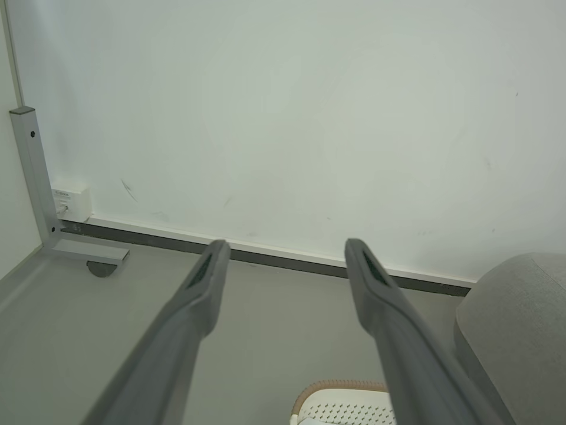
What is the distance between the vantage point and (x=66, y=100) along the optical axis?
64.3 centimetres

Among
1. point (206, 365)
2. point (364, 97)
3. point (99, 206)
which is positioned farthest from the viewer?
point (99, 206)

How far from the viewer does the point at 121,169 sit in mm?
723

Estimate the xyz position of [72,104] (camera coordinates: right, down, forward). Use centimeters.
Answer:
(-48.5, -24.9, 64.9)

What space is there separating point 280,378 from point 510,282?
510 mm

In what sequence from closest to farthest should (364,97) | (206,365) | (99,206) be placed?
(206,365)
(364,97)
(99,206)

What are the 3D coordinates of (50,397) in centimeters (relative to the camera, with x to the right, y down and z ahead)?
(-39.9, 31.7, 45.0)

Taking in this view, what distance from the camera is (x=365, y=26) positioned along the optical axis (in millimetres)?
584

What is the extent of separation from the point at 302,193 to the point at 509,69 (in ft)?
1.749

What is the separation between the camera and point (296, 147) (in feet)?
2.298

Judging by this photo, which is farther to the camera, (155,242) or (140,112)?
(155,242)

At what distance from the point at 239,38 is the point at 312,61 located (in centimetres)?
15.7

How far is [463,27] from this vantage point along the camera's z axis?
1.910 feet

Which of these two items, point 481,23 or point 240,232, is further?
point 240,232

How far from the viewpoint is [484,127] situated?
0.676m

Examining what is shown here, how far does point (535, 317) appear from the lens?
49.4 cm

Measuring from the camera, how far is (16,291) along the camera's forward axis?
599 mm

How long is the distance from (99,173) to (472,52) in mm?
914

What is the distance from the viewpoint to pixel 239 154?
0.708 metres

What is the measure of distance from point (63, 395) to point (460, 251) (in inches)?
39.90

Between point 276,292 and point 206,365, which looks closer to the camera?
point 206,365

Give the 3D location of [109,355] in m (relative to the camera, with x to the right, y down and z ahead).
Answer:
(-0.342, 0.280, 0.536)

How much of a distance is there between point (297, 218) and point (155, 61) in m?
0.495
